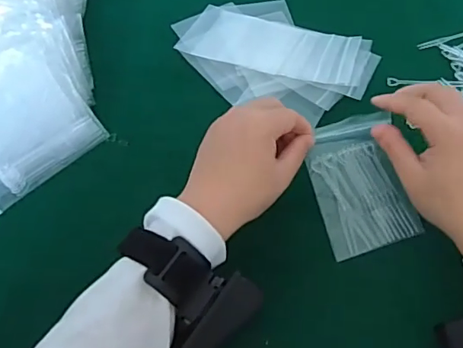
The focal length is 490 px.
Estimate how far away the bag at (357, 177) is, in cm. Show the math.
Edges: (342, 120), (380, 248)
Real span ≈ 11.4 cm
Span in pixels = sqrt((380 - 342)^2 + (248 - 120)^2) = 134 px
Depth = focal length * real span / span in pixels = 490 * 11.4 / 134 = 41.7 cm
